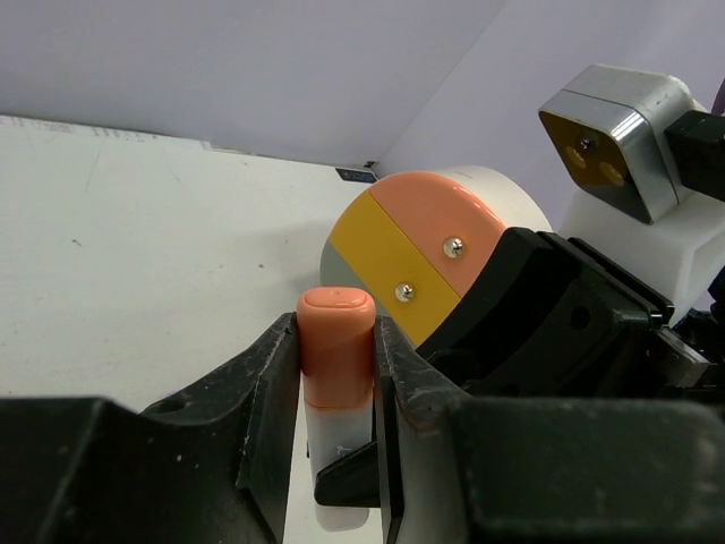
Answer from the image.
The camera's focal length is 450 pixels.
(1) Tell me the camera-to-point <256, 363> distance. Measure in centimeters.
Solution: Approximately 10.0 cm.
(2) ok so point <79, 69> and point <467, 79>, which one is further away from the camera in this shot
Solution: Point <467, 79>.
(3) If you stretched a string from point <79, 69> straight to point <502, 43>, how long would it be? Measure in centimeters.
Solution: Approximately 66.9 cm.
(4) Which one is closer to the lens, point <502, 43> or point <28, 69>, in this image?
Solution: Point <28, 69>.
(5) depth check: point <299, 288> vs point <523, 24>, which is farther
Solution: Point <523, 24>.
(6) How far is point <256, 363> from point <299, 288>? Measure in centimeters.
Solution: Approximately 48.7 cm.
